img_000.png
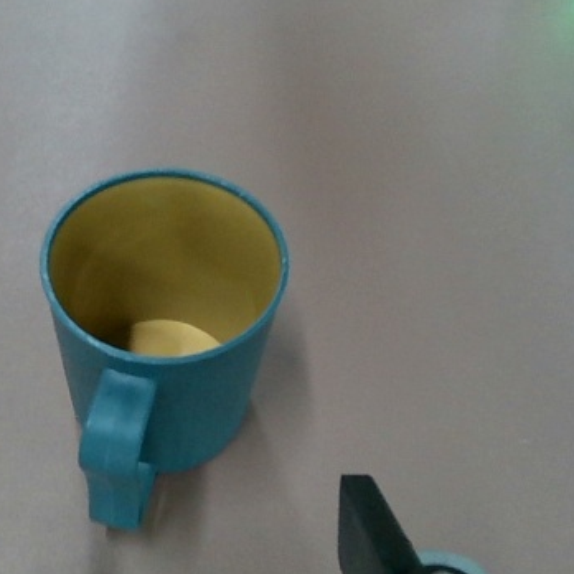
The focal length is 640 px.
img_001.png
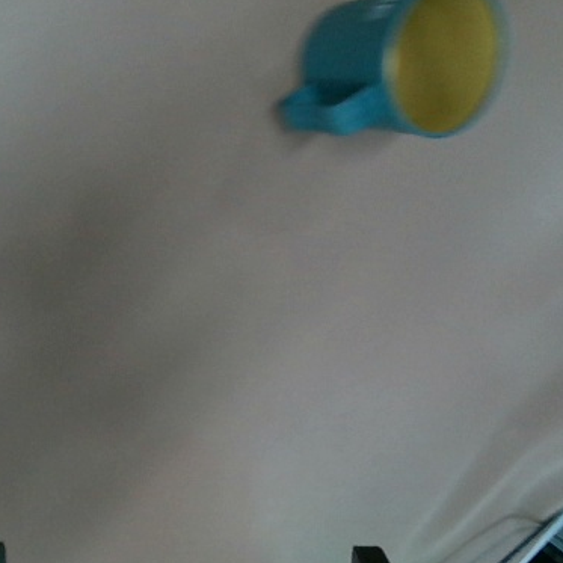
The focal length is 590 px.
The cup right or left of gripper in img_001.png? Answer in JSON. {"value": "right"}
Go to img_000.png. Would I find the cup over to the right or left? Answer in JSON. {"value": "left"}
